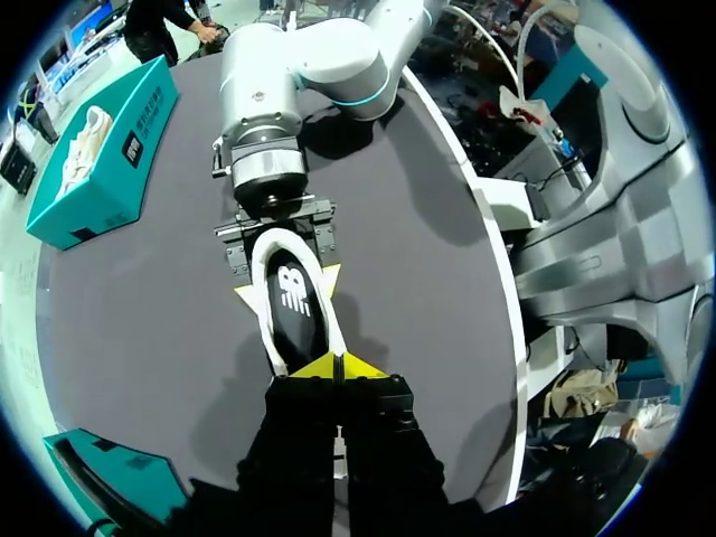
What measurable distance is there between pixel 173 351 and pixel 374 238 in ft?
1.09

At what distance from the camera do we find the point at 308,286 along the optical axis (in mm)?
260

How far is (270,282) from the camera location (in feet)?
0.83

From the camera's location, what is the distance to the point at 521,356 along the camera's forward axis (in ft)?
1.13

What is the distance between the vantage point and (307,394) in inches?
3.01

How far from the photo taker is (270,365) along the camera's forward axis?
271 mm

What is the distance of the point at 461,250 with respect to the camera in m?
0.36

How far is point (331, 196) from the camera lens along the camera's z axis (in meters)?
0.34

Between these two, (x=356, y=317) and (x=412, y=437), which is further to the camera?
(x=356, y=317)

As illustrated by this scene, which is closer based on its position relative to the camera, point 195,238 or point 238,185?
point 238,185

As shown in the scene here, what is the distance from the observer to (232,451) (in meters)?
0.22

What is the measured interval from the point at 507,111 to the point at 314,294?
219.7 centimetres

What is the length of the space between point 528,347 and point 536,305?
158 millimetres

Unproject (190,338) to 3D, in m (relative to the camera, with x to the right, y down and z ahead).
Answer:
(-0.214, 0.095, 0.256)

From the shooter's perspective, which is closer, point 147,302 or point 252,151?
point 252,151

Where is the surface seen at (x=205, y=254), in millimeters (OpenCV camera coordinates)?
(-203, -19, 288)

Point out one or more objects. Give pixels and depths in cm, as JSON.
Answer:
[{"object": "black insole", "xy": [294, 301], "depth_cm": 25.5}]

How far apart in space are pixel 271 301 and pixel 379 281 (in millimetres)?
148
